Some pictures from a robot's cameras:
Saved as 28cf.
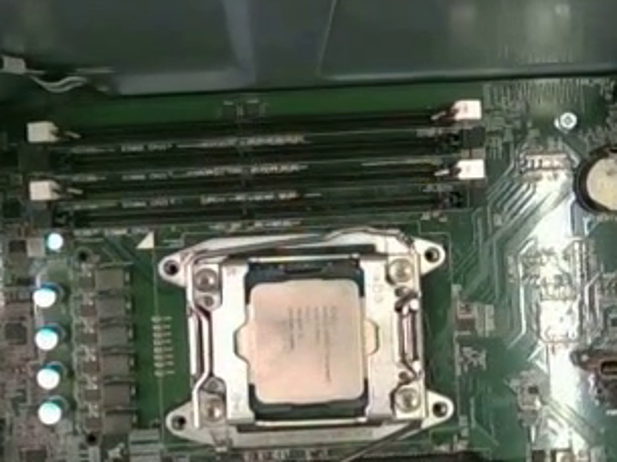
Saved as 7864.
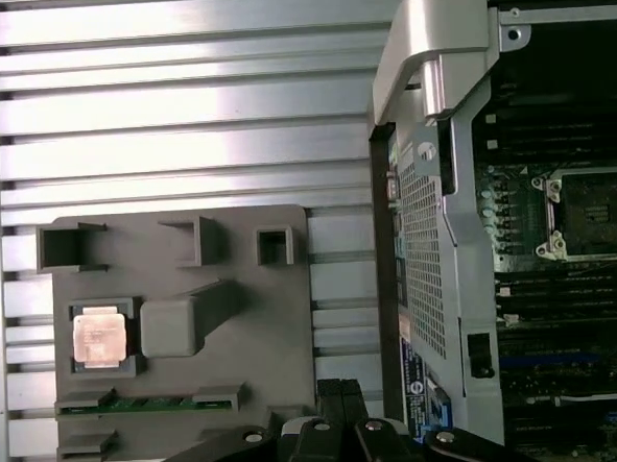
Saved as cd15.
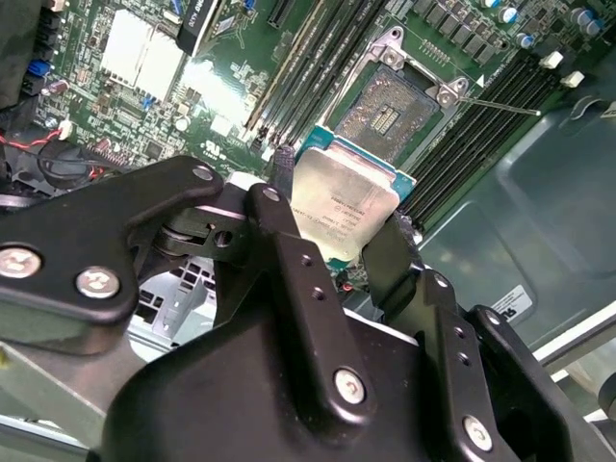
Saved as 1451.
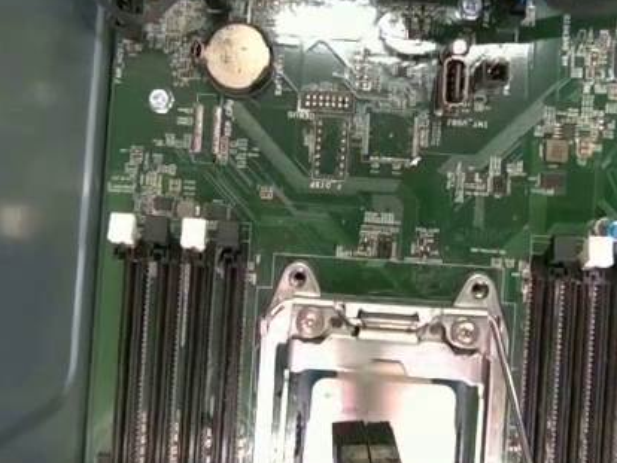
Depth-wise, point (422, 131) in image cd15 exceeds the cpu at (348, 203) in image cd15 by 0.13 m.
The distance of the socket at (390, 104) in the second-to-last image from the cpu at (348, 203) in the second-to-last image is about 0.14 m.
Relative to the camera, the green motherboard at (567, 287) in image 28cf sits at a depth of 0.30 m.
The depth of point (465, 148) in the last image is 0.18 m.
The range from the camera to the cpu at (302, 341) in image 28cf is 0.28 m.
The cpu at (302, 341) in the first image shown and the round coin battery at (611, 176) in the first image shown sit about 0.13 m from each other.
